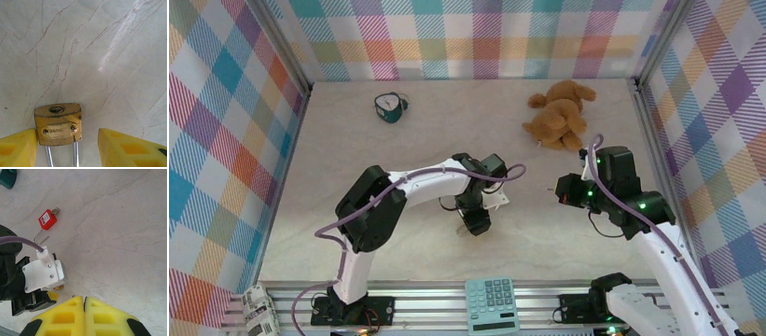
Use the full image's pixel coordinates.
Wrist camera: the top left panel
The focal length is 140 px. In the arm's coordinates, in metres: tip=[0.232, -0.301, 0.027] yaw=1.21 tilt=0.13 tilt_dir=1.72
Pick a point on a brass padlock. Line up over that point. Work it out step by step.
Brass padlock: pixel (58, 124)
Where the gripper would land: (67, 135)
Error right in the image: about -0.006 m
Error up in the image: about 0.013 m
Image right, in the arm's axes = (cos(yaw), sin(yaw)) = (cos(1.21), sin(1.21)) = (0.353, 0.936)
Image up, in the arm's axes = (-sin(yaw), cos(yaw)) = (-0.936, 0.353)
Move = error right * image right + error up * image up = -0.006 * (0.353, 0.936) + 0.013 * (-0.936, 0.353) = (-0.014, -0.001) m
Target = tip + move = (0.232, -0.301) + (-0.014, -0.001) = (0.218, -0.302) m
Length of the move = sqrt((-0.014)^2 + (-0.001)^2) = 0.014 m
Already lined up (within 0.02 m)? 0.014 < 0.02, so yes
